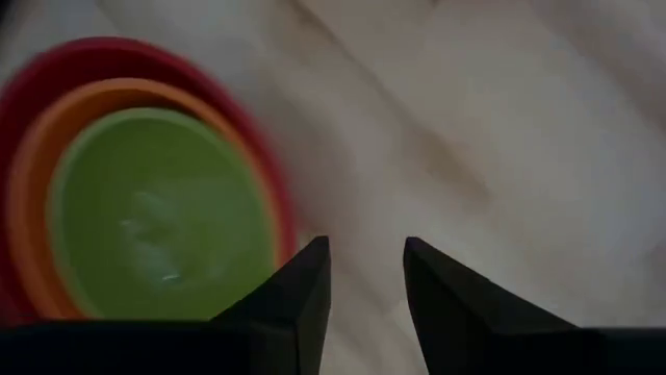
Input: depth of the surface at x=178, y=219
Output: 28.2 cm.
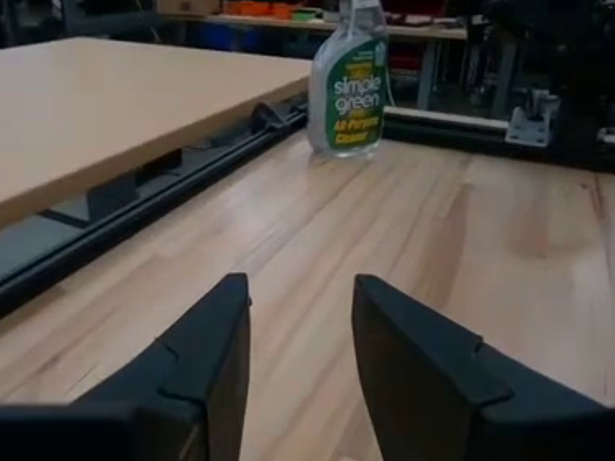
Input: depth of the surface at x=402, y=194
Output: 59.9 cm.
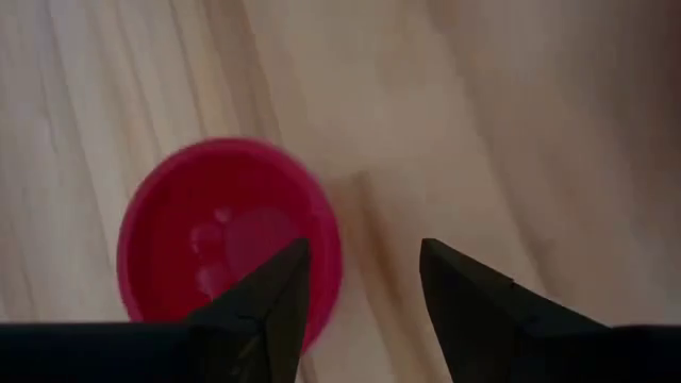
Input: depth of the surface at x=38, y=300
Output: 24.6 cm.
